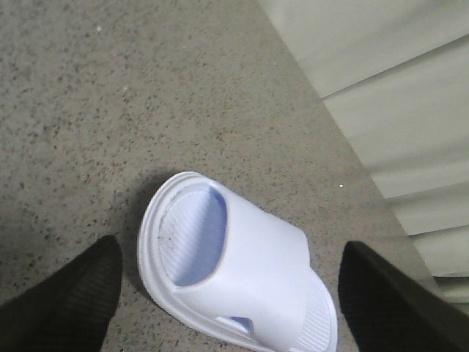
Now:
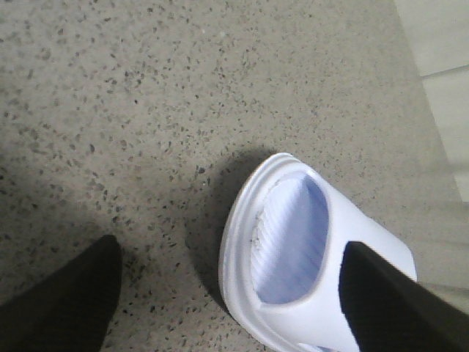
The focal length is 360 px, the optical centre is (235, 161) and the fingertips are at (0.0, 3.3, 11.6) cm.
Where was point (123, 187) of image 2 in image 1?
[51, 212]
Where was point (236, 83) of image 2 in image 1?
[142, 123]
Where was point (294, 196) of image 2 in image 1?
[204, 205]
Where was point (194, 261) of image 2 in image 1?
[121, 266]
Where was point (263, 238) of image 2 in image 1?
[176, 239]
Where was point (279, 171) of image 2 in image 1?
[180, 185]
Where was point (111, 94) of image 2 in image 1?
[33, 144]
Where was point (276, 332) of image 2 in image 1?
[196, 311]
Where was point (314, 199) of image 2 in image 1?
[222, 205]
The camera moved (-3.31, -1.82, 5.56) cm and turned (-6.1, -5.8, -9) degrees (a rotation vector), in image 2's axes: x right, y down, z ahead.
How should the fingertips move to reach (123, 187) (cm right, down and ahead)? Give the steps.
In image 1: (51, 212)
Lens distortion: small
Corrected for the turn = (51, 212) rotated by (6.1, 5.8, 9) degrees = (93, 147)
Shift in y = 147 - 187 = -40 px
Pixels from centre = 147 - 161 = -14 px
Depth = (focal length × move down - pixels from centre × move ahead) / shift = (360 × (-1.82) - (-14) × 5.56) / (-40) = (-655.2 - (-77.84)) / (-40) = -577.36 / (-40) = 14.4 cm
Right of the camera = (x - centre x) × depth / focal length = (123 - 235) × 14.4 / 360 = -4.5 cm
Down from the camera = (y - centre y) × depth / focal length = (187 - 161) × 14.4 / 360 = 1.0 cm
Offset = (right, down, depth) - fingertips = (-4.5, 1.0, 14.4) - (0.0, 3.3, 11.6) = (-4.5, -2.3, 2.8) cm
Would the fingertips close on that exact spot? no
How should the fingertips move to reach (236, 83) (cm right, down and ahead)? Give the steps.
In image 1: (142, 123)
Lens distortion: small
Corrected for the turn = (142, 123) rotated by (6.1, 5.8, 9) degrees = (189, 74)
Shift in x = 189 - 236 = -47 px
Pixels from centre = 189 - 235 = -46 px
Depth = (focal length × move right - pixels from centre × move ahead) / shift = (360 × (-3.31) - (-46) × 5.56) / (-47) = (-1191.6 - (-255.76)) / (-47) = -935.84 / (-47) = 19.9 cm
Right of the camera = (x - centre x) × depth / focal length = (236 - 235) × 19.9 / 360 = 0.1 cm
Down from the camera = (y - centre y) × depth / focal length = (83 - 161) × 19.9 / 360 = -4.3 cm
Offset = (right, down, depth) - fingertips = (0.1, -4.3, 19.9) - (0.0, 3.3, 11.6) = (0.1, -7.6, 8.3) cm
Would the fingertips close on that exact spot? no
